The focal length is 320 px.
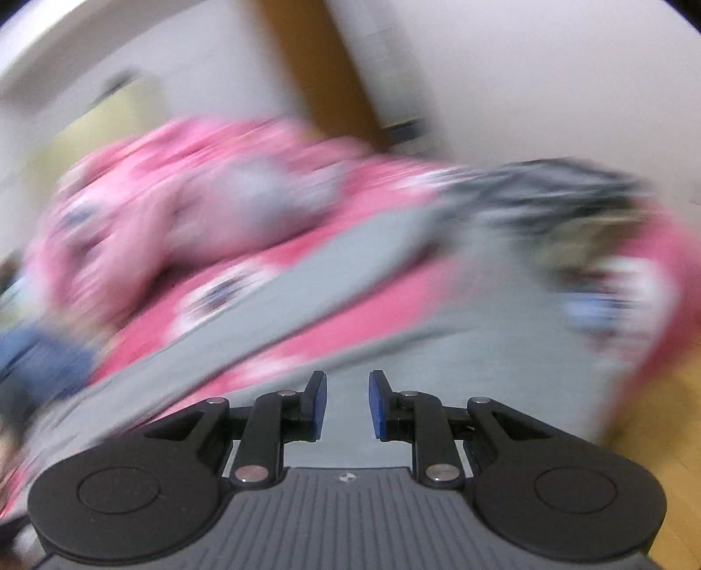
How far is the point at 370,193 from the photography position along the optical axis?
0.790 metres

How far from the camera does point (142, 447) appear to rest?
5.9 centimetres

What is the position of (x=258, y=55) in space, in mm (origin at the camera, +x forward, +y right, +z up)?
(1974, -712, 1946)

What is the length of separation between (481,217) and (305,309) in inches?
10.11

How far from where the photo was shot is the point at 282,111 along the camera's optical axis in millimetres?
2196

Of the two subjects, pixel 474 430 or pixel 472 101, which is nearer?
pixel 474 430

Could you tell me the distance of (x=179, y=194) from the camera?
2.472ft

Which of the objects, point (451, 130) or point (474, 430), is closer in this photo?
point (474, 430)

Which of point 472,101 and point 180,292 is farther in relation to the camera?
point 472,101

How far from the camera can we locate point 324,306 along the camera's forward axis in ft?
1.416

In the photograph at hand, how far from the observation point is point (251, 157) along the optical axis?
74.7 cm

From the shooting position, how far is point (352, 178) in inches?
39.49

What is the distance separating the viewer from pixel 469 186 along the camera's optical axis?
1.380 ft

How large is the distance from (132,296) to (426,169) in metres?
0.877

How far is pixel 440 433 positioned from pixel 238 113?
2.728 m

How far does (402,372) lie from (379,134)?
2.845 metres

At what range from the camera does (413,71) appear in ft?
5.494

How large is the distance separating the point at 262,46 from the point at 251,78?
0.292 m

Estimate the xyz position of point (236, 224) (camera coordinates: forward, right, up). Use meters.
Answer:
(0.734, -0.268, 0.186)

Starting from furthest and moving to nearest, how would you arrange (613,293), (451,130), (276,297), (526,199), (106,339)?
1. (451,130)
2. (106,339)
3. (276,297)
4. (526,199)
5. (613,293)

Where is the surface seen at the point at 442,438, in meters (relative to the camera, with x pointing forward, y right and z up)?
(0.073, 0.023, -0.033)

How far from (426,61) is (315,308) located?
1.832 m

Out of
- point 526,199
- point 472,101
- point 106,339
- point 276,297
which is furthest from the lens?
point 472,101
